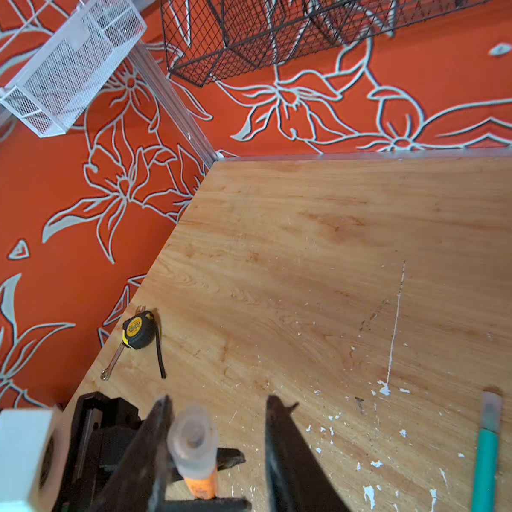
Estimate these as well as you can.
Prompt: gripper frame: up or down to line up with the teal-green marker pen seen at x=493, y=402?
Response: Down.

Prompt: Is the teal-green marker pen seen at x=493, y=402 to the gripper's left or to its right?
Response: Right.

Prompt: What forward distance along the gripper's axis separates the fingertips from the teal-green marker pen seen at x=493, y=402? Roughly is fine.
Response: 5 inches.

